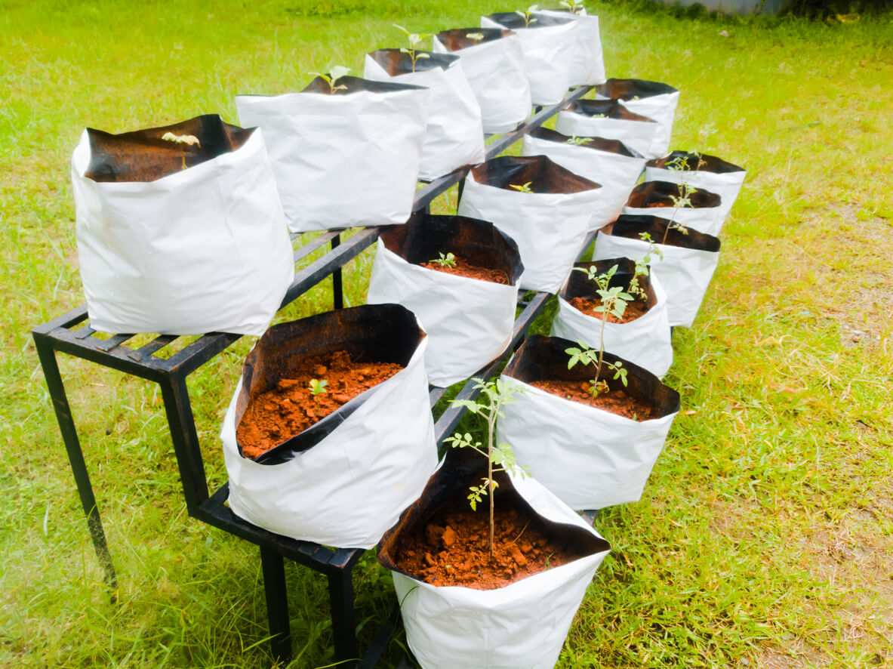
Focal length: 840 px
How distant is the surface at column 602, row 451 from the grow bag with red soil at pixel column 338, row 440? 0.53 metres or so.
What's the camera depth reading for the grow bag with red soil at pixel column 338, row 440? Somewhere near 1.12 metres.
Please give distance of the metal stand leg at pixel column 77, row 460 from the surface at column 415, row 236. About 0.77 metres apart.
What's farther from the viewpoint: the surface at column 332, row 432 or the metal stand leg at pixel column 77, row 460? The metal stand leg at pixel column 77, row 460 is further.
Who's closer to the camera, the surface at column 415, row 236 or the surface at column 323, row 143? Should be the surface at column 323, row 143.
In this picture, how far from the camera is the surface at column 602, row 451? About 1.45 metres.
Give an estimate of the distance between the surface at column 332, row 432 and the surface at column 323, row 143. Close to 0.55 metres.
